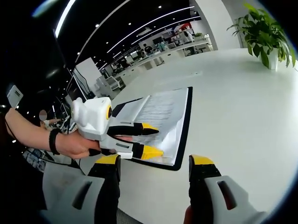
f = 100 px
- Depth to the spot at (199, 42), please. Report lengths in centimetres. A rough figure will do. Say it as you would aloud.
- one hundred eighty-six centimetres
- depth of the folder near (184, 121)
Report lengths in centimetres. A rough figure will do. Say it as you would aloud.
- twenty-five centimetres
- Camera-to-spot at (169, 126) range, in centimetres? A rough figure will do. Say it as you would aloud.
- twenty-five centimetres
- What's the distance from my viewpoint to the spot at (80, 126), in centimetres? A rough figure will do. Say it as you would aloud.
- fourteen centimetres
